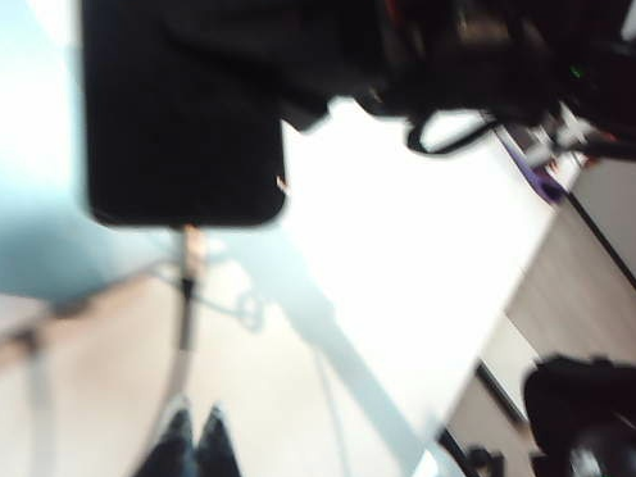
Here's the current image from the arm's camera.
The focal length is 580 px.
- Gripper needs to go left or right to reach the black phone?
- Left for the black phone.
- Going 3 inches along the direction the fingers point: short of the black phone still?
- Yes.
